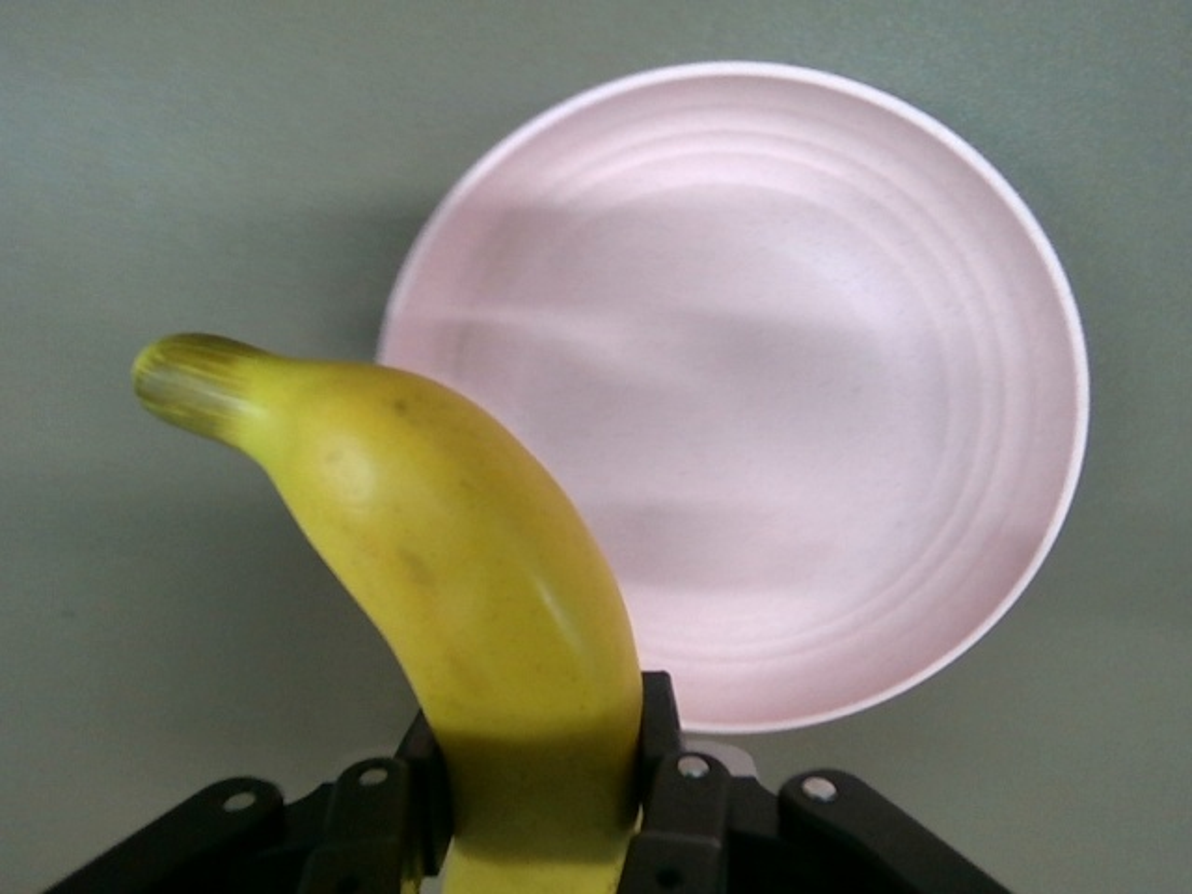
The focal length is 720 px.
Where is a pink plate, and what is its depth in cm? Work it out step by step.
Position in the image: (758, 306)
Edge pixels: (557, 108), (990, 626)
Apparent size = sqrt((990 - 557)^2 + (626 - 108)^2) = 675 px
Real size: about 18.6 cm
Depth = focal length * real size / apparent size = 720 * 18.6 / 675 = 19.8 cm
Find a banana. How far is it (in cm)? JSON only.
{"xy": [444, 529], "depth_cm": 11.3}
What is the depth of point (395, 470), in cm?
11.4
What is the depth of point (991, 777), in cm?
25.3
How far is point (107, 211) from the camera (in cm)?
23.8
